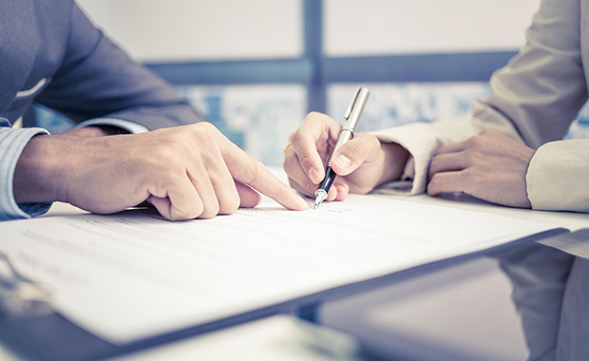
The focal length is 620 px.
the pen at (x=342, y=140) breadth = 0.4 in.
the pen at (x=342, y=140) distance from lens = 23.5 in.
true length of the pen at (x=342, y=140) = 5.1 in.
